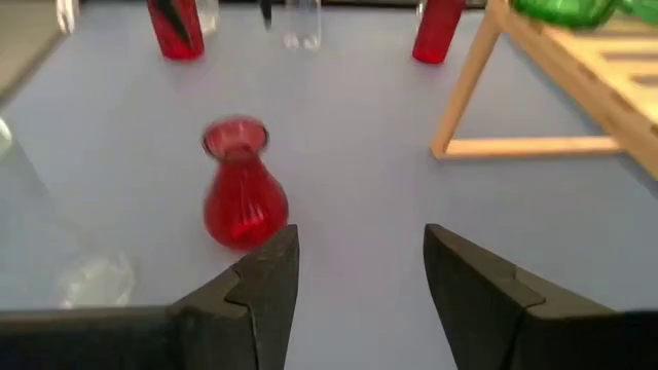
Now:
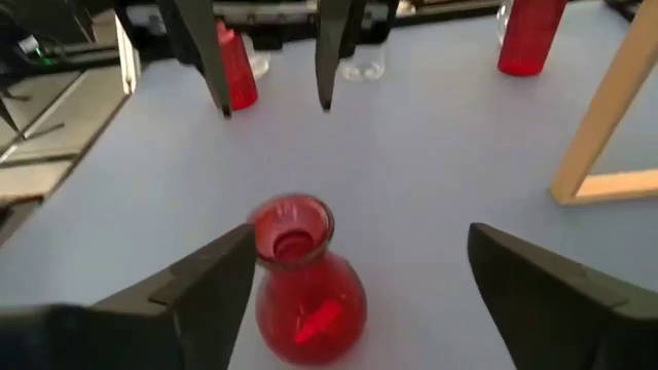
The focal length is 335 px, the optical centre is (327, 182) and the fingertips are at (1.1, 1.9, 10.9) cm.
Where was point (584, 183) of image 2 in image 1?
[450, 144]
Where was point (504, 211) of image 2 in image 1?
[396, 161]
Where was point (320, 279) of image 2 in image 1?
[255, 179]
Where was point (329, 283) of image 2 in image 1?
[262, 184]
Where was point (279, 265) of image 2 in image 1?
[226, 161]
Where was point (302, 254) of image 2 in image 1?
[244, 155]
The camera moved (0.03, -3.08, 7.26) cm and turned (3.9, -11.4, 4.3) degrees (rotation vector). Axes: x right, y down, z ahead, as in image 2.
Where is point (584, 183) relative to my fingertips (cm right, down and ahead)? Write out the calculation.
In image 1: (450, 144)
Lens distortion: small
Without the rotation = (450, 144) rotated by (-3.9, 11.4, -4.3) degrees = (529, 152)
Disparity in x = 529 - 584 = -55 px
Pixels from centre = 529 - 327 = 202 px
Depth = (focal length × move right - pixels from centre × move ahead) / disparity = (335 × 0.03 - 202 × 7.26) / (-55) = (10.05 - 1466.52) / (-55) = -1456.47 / (-55) = 26.5 cm
Right of the camera ≈ 20.6 cm
Down from the camera ≈ 0.1 cm
From the fingertips = (right, down, depth) - fingertips = (20.6, 0.1, 26.5) - (1.1, 1.9, 10.9) = (19.5, -1.8, 15.6) cm
Is that point where the fingertips would close? no
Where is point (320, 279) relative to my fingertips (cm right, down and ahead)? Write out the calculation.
In image 1: (255, 179)
Lens distortion: small
Without the rotation = (255, 179) rotated by (-3.9, 11.4, -4.3) degrees = (323, 205)
Disparity in y = 205 - 279 = -74 px
Pixels from centre = 205 - 182 = 23 px
Depth = (focal length × move down - pixels from centre × move ahead) / disparity = (335 × (-3.08) - 23 × 7.26) / (-74) = (-1031.8 - 166.98) / (-74) = -1198.78 / (-74) = 16.2 cm
Right of the camera = (x - centre x) × depth / focal length = (320 - 327) × 16.2 / 335 = -0.3 cm
Down from the camera = (y - centre y) × depth / focal length = (279 - 182) × 16.2 / 335 = 4.7 cm
From the fingertips = (right, down, depth) - fingertips = (-0.3, 4.7, 16.2) - (1.1, 1.9, 10.9) = (-1.4, 2.8, 5.3) cm
Is that point where the fingertips would close? no
